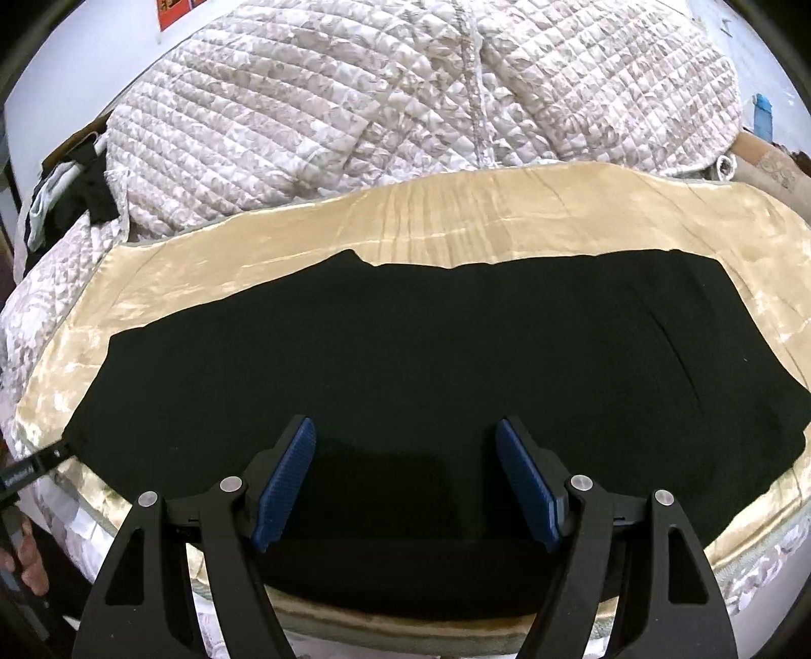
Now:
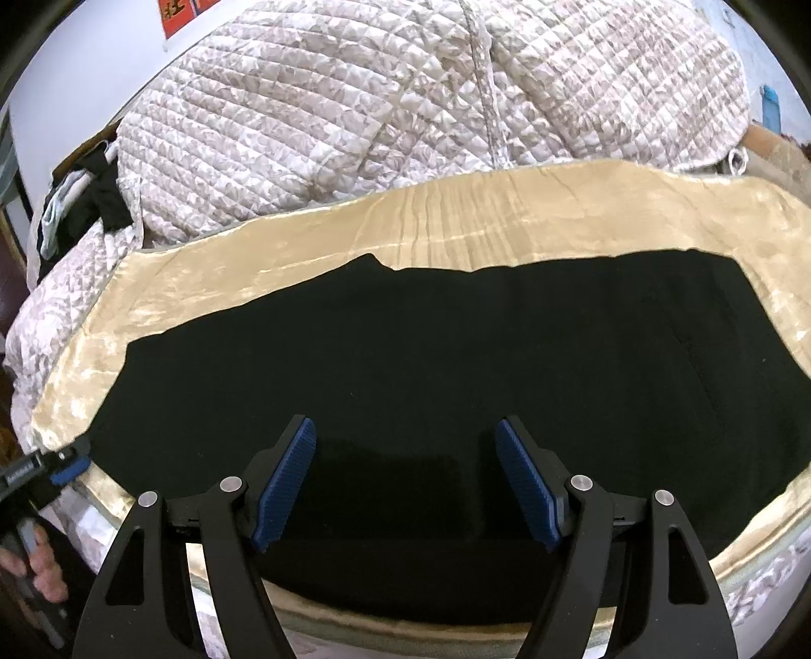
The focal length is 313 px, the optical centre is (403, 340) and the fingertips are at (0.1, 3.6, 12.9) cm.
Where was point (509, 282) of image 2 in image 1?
[489, 279]
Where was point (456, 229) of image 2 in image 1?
[437, 227]
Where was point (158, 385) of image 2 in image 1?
[140, 378]
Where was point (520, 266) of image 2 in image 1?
[499, 263]
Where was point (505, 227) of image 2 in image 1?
[486, 226]
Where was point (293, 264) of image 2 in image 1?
[274, 259]
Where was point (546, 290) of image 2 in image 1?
[527, 288]
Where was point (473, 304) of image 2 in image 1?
[449, 300]
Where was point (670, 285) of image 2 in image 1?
[652, 285]
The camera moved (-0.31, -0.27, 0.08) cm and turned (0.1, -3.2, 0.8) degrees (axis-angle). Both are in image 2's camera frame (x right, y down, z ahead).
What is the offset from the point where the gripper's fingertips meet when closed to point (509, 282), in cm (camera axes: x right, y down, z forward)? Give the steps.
Match in image 1: (489, 279)
Lens distortion: small
Without the rotation = (489, 279) rotated by (-0.1, 3.2, -0.8) degrees = (507, 277)
Parallax in y = 277 - 282 = -5 px, too small to triangulate
Depth ~ 18.7 cm
Right of the camera ~ 6.6 cm
Down from the camera ~ -3.6 cm
Offset = (right, down, depth) - fingertips = (6.6, -3.6, 18.7) - (0.1, 3.6, 12.9) = (6.5, -7.2, 5.8) cm
If I closed now, would that point be between the fingertips? no
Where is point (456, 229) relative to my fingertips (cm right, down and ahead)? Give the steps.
Match in image 1: (437, 227)
Lens distortion: small
Without the rotation = (437, 227) rotated by (-0.1, 3.2, -0.8) degrees = (453, 226)
Parallax in x = 453 - 456 = -3 px, too small to triangulate
Depth ~ 27.9 cm
Right of the camera ~ 5.0 cm
Down from the camera ~ -10.4 cm
Offset = (right, down, depth) - fingertips = (5.0, -10.4, 27.9) - (0.1, 3.6, 12.9) = (4.9, -14.0, 15.0) cm
If I closed now, would that point be between the fingertips? no
